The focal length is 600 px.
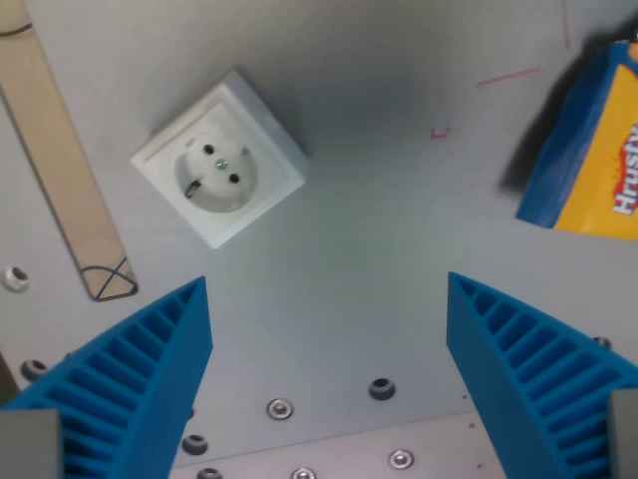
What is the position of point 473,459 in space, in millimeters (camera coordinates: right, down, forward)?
(107, 145, 427)

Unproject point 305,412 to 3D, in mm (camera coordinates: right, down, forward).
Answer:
(-10, 109, 414)

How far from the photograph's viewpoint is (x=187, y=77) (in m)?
0.32

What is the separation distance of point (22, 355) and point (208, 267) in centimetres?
13.9

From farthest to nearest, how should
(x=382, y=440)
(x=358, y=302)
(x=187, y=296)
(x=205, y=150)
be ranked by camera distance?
(x=382, y=440) > (x=358, y=302) > (x=205, y=150) > (x=187, y=296)

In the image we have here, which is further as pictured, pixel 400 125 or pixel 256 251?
pixel 256 251

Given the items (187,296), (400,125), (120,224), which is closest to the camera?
(187,296)

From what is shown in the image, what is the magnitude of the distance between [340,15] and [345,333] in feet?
0.63

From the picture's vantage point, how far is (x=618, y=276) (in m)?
0.38

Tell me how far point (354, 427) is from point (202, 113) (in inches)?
9.56

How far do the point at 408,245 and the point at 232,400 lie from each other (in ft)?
0.52

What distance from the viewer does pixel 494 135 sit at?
338 millimetres

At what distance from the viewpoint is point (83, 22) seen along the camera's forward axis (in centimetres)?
31.1

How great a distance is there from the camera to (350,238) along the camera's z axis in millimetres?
363

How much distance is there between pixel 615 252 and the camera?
0.37m

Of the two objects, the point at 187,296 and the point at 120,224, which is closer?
the point at 187,296

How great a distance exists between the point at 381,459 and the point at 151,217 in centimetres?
23.0

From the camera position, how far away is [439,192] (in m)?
0.35

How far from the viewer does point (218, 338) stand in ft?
1.28

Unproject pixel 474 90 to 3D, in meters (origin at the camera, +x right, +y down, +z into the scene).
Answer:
(0.083, -0.088, 0.328)

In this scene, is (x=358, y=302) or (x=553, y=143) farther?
(x=358, y=302)

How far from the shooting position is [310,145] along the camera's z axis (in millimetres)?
339

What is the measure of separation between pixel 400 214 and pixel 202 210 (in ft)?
0.39
